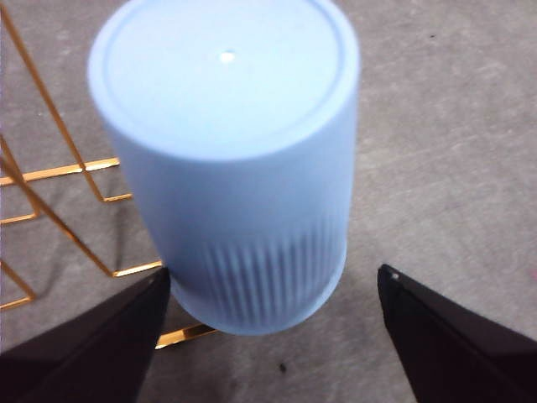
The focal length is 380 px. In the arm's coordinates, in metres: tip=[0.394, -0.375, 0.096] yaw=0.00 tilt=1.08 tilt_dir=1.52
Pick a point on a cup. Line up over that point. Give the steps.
Cup: pixel (226, 143)
Where the gripper would land: (274, 279)
Offset right in the image ≈ -0.015 m
Offset up in the image ≈ -0.010 m (measured parallel to the ground, though from here the point appears above the landing spot)
Image right, in the arm's axes = (cos(yaw), sin(yaw)) = (cos(0.00), sin(0.00)) = (1.000, 0.000)
Image up, in the arm's axes = (-sin(yaw), cos(yaw)) = (0.000, 1.000)
Move = offset right × image right + offset up × image up = -0.015 × (1.000, 0.000) + (-0.010) × (0.000, 1.000) = (-0.015, -0.010) m
New position = tip + move = (0.394, -0.375) + (-0.015, -0.010) = (0.379, -0.385) m
Distance to move = √((-0.015)² + (-0.010)²) = 0.018 m
Already lined up (within 0.02 m)? 0.018 < 0.02, so yes
